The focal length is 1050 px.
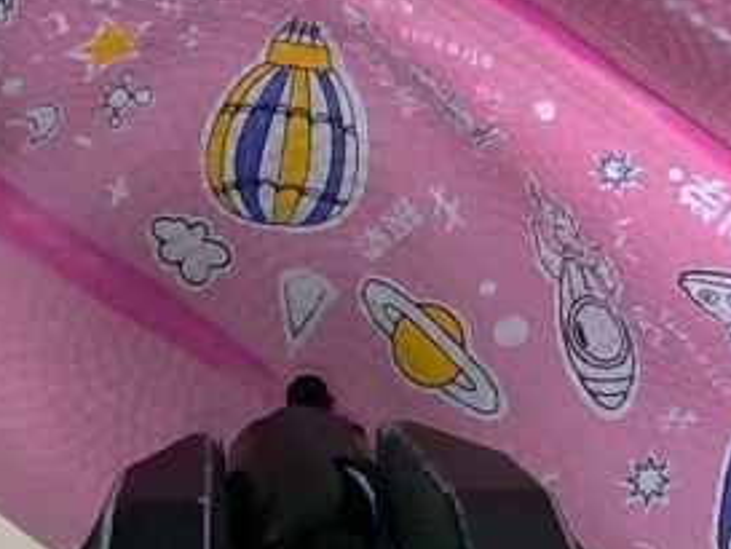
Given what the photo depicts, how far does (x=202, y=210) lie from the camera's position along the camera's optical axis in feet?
0.390

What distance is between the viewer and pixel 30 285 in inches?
4.73

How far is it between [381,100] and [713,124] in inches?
1.36

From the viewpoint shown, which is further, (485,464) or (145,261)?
(145,261)

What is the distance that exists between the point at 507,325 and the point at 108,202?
47 millimetres

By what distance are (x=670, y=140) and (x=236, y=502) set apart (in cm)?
6.0

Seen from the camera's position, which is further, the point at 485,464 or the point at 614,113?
the point at 614,113

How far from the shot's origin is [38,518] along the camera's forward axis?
0.415 ft

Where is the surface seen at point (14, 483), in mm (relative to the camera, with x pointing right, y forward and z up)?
(-44, 125, -26)

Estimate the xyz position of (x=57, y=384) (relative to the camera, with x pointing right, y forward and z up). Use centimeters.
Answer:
(-3.6, 12.1, -1.3)

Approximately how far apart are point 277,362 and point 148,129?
3.0 centimetres

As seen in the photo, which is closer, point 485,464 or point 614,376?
point 485,464

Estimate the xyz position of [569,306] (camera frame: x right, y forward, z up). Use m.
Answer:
(0.022, 0.119, -0.004)

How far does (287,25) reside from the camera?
0.118 m

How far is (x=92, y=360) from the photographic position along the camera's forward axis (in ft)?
0.396

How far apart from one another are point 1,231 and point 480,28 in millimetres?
58

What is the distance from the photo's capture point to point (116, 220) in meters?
0.119

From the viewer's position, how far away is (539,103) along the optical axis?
0.384 feet

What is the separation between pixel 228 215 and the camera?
4.69 inches

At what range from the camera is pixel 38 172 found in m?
0.120
